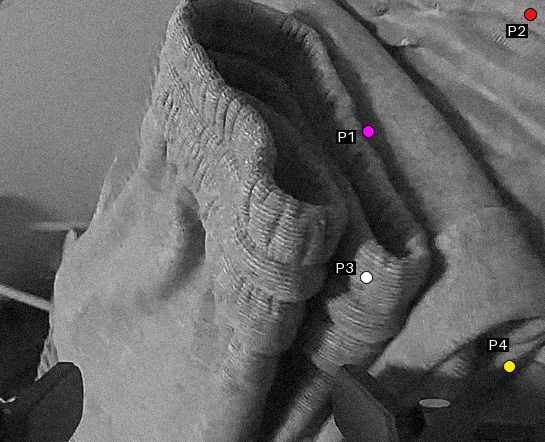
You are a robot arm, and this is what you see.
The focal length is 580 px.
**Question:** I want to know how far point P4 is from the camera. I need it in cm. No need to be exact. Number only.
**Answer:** 13

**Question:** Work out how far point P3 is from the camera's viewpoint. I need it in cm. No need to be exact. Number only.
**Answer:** 14

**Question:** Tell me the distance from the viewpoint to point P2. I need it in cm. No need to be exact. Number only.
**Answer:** 16

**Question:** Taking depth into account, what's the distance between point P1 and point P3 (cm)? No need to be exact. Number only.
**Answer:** 6

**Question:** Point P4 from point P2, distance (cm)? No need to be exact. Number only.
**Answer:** 10

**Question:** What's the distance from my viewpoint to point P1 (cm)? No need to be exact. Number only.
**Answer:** 18

